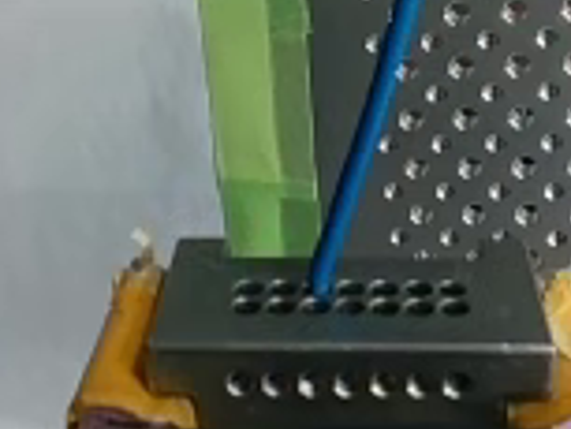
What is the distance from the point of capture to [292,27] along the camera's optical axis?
402 millimetres

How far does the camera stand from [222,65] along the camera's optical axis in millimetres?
418

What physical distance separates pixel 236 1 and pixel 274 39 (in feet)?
0.062

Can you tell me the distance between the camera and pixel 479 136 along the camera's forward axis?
1.324ft

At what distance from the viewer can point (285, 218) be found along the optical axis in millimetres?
444

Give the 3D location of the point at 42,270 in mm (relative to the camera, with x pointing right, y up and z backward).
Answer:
(-107, -25, -505)

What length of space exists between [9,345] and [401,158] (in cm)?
22.8

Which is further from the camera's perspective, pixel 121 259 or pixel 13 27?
pixel 121 259

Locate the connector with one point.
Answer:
[352, 307]

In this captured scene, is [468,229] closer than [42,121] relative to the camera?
Yes

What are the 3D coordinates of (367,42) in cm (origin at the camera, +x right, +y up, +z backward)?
(2.9, 6.2, -40.0)

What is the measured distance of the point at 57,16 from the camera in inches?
16.89

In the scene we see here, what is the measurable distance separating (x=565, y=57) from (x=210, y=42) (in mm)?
129

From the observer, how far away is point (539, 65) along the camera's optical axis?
384 mm

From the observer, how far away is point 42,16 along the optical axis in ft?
1.413

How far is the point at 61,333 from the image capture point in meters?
0.523

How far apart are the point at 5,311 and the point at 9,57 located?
136mm
